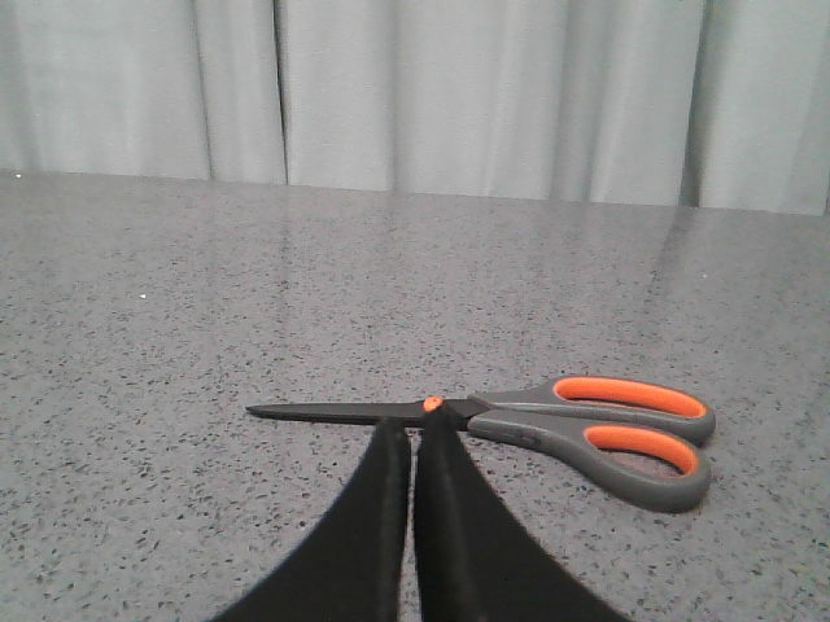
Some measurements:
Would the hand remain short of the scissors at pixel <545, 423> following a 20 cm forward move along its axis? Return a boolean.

false

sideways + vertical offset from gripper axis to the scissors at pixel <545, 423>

right 57 mm, down 78 mm

